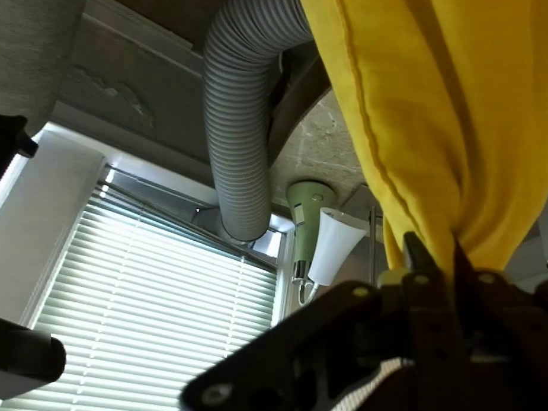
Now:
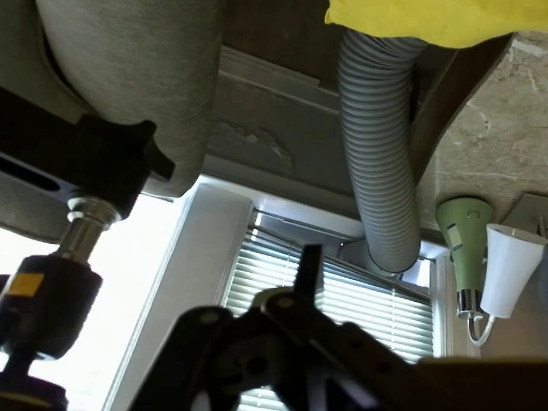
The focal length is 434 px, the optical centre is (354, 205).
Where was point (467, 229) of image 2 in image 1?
[310, 209]
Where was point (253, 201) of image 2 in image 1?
[106, 157]
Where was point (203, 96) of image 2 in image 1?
[59, 48]
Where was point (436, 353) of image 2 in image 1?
[275, 316]
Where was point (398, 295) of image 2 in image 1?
[246, 262]
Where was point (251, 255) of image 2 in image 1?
[98, 212]
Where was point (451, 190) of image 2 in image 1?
[301, 173]
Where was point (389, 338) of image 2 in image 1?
[233, 300]
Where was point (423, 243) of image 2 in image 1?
[275, 217]
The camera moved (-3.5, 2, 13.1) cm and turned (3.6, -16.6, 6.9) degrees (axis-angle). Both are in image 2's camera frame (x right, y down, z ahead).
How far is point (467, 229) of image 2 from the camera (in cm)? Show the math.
Match in image 1: (310, 209)
Lens distortion: small
With the camera's turn undone = (310, 209) rotated by (-3.6, 16.6, -6.9) degrees = (439, 234)
Parallax in x = 439 − 467 = -28 px
Pixels from centre = 439 − 354 = 85 px
Depth = (focal length × move right − pixels from centre × move ahead) / parallax = (434 × (-3.5) − 85 × 13.1) / (-28) = (-1519 − 1113.5) / (-28) = -2632.5 / (-28) = 94.0 cm
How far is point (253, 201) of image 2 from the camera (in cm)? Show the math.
Match in image 1: (106, 157)
Lens distortion: small
With the camera's turn undone = (106, 157) rotated by (-3.6, 16.6, -6.9) degrees = (251, 208)
Parallax in y = 208 − 201 = 7 px, too small to triangulate
Depth by eye ≈ 119.3 cm
